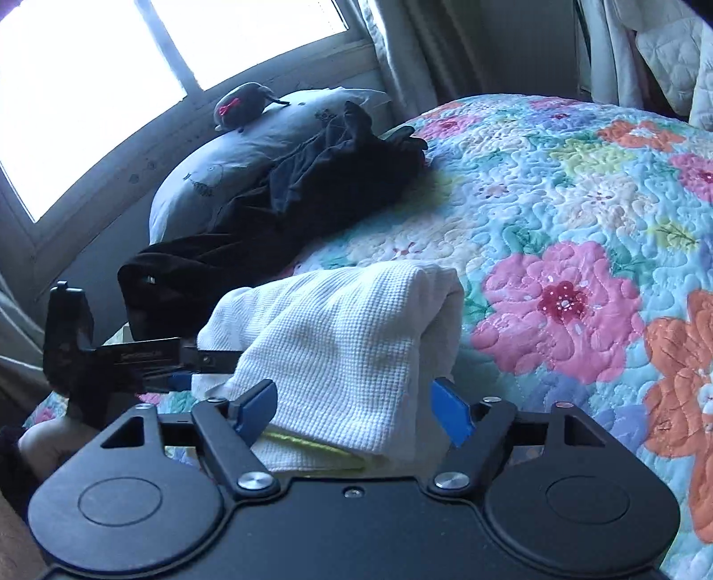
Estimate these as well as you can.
Relative to the camera, the surface at (208, 150) is deeper than the surface at (475, 212) by 31.8 centimeters.
The surface at (618, 159) lies at a distance from the surface at (248, 147) of about 73.9 centimeters.
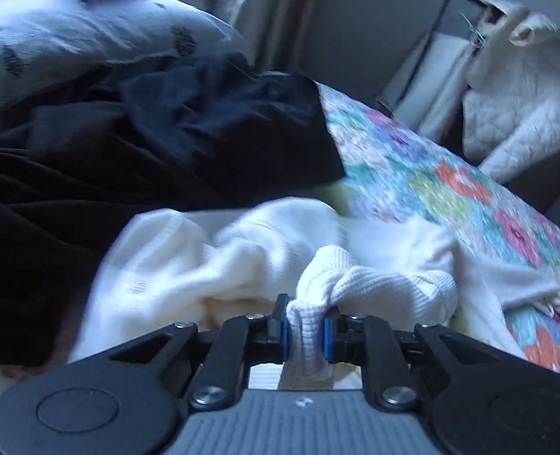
Relative to the camera, the surface at (374, 86) is deeper than the surface at (246, 302) by 104.1 centimeters.
The surface at (374, 86) lies at a distance from the surface at (246, 302) of about 130.4 centimeters.
